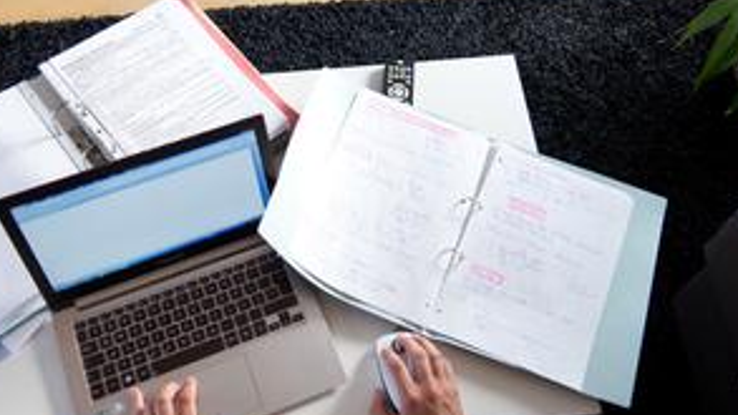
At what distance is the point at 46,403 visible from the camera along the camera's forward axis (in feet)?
2.76

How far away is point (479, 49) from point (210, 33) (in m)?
0.89

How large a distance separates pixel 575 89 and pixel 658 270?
445mm

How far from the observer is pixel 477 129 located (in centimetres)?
108

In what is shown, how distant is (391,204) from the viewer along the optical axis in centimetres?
95

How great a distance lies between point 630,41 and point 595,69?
122 mm

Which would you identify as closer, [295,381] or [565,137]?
[295,381]

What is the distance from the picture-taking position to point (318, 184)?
930 millimetres

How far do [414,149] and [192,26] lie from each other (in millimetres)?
349

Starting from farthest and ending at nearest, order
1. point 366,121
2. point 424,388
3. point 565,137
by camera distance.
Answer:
point 565,137, point 366,121, point 424,388

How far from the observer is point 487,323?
903mm

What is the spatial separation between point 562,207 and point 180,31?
0.55m

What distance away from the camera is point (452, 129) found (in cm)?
101

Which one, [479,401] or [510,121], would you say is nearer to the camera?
[479,401]

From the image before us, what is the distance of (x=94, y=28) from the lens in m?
1.74

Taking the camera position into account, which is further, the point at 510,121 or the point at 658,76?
the point at 658,76

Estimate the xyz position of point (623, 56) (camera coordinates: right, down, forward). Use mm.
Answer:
(563, -338, 1796)

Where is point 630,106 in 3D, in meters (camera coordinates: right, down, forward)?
(0.56, -0.22, 1.73)

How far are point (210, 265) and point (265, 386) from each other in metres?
0.16

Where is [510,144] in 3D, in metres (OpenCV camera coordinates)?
(0.18, -0.08, 1.02)

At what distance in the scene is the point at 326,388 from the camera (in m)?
0.87

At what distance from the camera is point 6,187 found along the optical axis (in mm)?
900

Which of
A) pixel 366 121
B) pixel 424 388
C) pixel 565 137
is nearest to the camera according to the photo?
pixel 424 388
